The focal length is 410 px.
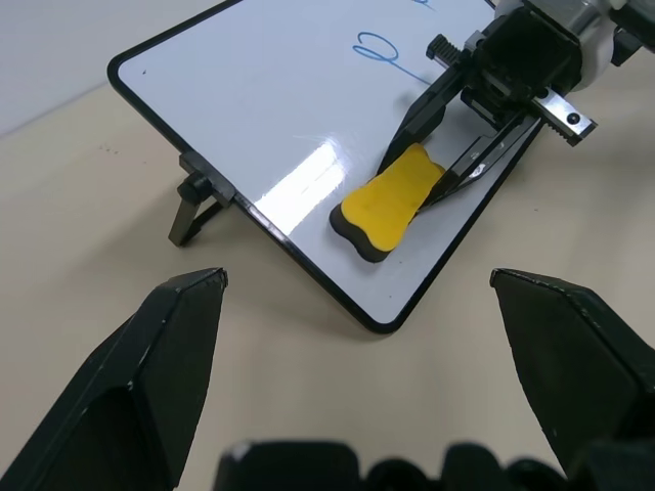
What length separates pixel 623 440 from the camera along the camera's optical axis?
0.06m

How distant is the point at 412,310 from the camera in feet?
0.68

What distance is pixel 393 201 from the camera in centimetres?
21.0

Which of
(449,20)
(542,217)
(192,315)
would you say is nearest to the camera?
(192,315)

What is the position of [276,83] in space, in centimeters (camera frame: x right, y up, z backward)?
(-2.9, 9.3, -22.6)

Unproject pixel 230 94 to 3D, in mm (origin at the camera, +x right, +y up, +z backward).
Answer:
(-52, 82, -213)

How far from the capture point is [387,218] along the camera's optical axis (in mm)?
205

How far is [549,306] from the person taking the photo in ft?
0.26

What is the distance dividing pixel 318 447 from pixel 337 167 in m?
0.18

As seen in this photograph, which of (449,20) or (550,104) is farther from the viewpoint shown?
(449,20)

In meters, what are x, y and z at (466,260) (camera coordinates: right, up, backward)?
(0.080, -0.007, -0.233)

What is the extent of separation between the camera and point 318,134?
22.5cm

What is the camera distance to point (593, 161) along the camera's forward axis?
0.27m

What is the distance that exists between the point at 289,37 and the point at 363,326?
0.18 m

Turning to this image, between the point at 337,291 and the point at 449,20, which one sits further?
the point at 449,20

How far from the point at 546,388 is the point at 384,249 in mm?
123

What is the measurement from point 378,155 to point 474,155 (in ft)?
0.17

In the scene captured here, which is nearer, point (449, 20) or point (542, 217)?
point (542, 217)

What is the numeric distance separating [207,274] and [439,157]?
188 millimetres

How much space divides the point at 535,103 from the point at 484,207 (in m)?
0.07

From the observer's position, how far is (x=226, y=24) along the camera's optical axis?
0.745 ft

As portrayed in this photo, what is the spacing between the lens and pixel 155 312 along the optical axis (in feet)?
0.23

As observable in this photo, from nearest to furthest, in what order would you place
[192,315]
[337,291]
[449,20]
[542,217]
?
[192,315]
[337,291]
[542,217]
[449,20]
